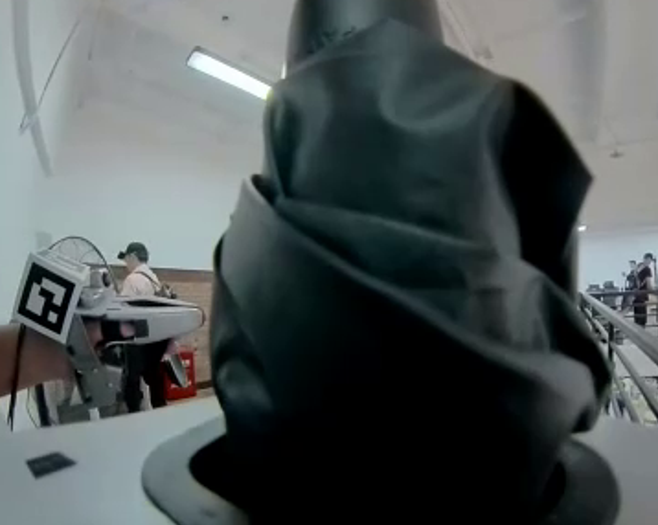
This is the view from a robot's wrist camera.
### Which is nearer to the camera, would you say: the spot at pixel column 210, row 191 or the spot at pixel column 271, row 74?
Closer: the spot at pixel column 271, row 74

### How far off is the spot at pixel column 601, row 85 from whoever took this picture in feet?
5.7 feet or so.

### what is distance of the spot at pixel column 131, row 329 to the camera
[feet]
About 0.9 feet.

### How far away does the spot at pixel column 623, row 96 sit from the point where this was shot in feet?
Looks like 5.9 feet.

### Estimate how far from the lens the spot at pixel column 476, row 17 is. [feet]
Its depth is about 5.1 feet.

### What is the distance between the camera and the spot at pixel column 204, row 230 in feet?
Roughly 9.6 feet.

